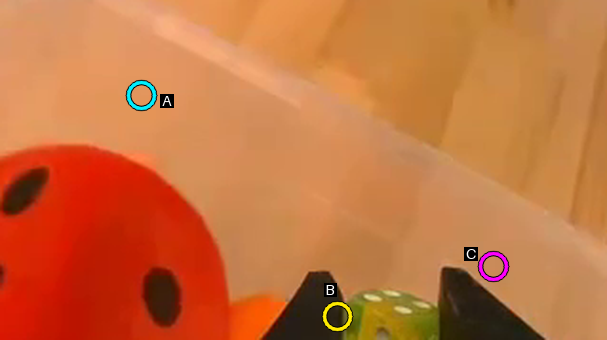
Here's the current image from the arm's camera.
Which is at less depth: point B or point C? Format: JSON {"value": "point B"}
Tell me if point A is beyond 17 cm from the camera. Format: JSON {"value": true}
